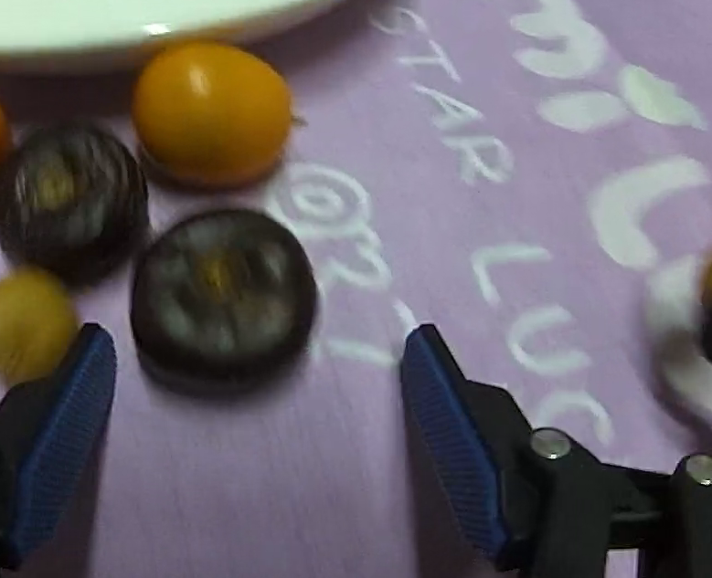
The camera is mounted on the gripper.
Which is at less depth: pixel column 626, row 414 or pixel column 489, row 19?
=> pixel column 626, row 414
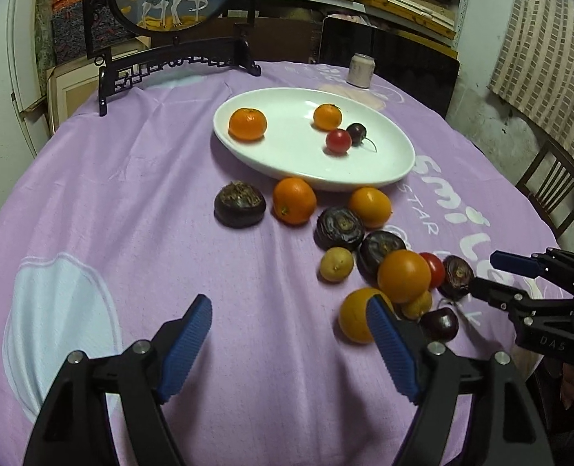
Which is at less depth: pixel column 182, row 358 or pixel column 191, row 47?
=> pixel column 182, row 358
